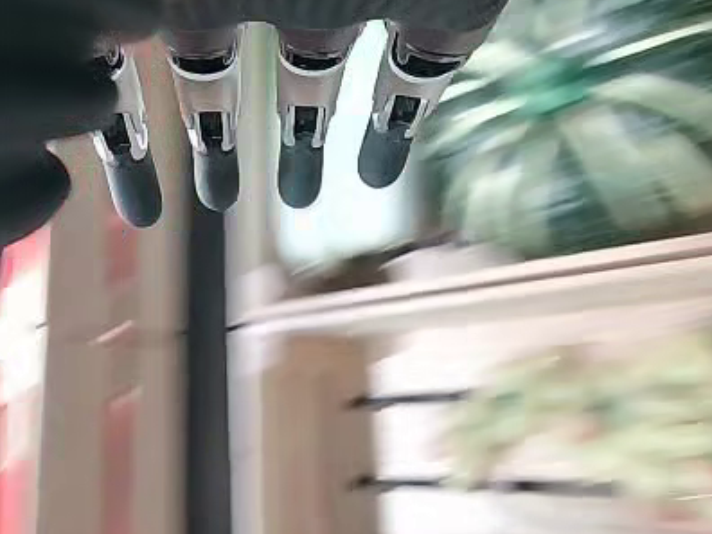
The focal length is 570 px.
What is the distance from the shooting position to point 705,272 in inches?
13.42

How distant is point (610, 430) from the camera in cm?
43.1

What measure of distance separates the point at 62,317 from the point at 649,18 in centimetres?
40.7

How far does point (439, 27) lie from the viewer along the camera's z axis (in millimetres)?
94

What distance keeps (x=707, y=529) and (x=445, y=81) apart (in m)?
0.412

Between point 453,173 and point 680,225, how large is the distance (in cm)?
13.8

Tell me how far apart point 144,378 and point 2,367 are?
0.101 m

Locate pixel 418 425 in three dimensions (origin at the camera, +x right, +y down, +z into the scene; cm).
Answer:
(5.5, 14.1, 50.5)

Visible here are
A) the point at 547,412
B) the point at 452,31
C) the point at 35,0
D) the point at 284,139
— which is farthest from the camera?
the point at 547,412

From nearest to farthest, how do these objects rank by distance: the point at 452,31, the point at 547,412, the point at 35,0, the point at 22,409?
1. the point at 35,0
2. the point at 452,31
3. the point at 22,409
4. the point at 547,412

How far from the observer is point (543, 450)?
45.6 centimetres

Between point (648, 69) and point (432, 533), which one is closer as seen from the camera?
point (648, 69)

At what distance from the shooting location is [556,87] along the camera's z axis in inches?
15.45

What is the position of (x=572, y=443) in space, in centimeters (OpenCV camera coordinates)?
(16.1, 13.5, 44.8)

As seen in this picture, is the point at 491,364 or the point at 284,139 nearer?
the point at 284,139

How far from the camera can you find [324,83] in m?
0.143

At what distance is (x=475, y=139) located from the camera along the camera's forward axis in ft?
1.373

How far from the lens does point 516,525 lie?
457 millimetres

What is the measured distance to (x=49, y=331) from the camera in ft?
1.206

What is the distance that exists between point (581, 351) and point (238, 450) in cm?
26.9

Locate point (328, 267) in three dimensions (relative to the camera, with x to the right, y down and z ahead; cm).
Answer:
(-2.3, 0.1, 47.4)

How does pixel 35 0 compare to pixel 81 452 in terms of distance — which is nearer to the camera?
pixel 35 0

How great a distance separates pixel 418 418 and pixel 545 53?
290mm
